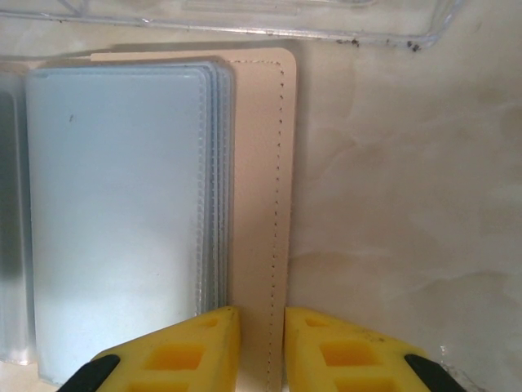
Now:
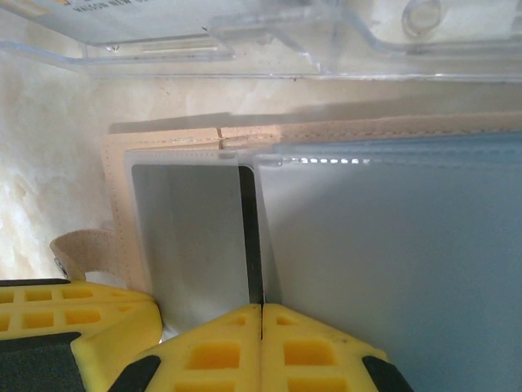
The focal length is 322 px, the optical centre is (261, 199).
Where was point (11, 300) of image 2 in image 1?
out of view
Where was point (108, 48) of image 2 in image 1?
out of view
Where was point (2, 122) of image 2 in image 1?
out of view
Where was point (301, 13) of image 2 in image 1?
out of view
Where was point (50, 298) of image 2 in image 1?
out of view
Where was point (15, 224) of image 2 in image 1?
out of view
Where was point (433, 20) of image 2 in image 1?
out of view
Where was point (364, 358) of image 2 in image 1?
on the gripper
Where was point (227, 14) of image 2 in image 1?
out of view
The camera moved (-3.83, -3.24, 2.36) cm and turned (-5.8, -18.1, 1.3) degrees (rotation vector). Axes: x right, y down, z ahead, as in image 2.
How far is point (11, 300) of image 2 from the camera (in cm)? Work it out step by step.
Same point in image 1: out of view, so can't triangulate
Estimated depth ≈ 10.8 cm
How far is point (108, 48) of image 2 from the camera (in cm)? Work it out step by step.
Same point in image 1: out of view, so can't triangulate
Estimated depth ≈ 11.3 cm
